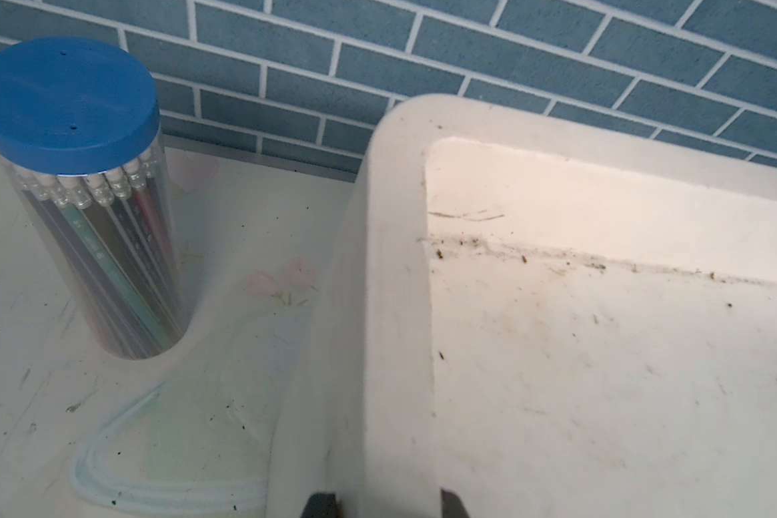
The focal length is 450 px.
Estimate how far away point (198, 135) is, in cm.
47.1
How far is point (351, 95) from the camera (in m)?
0.432
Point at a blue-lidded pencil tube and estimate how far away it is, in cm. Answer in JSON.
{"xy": [60, 94], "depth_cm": 19.0}
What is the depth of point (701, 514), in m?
0.112
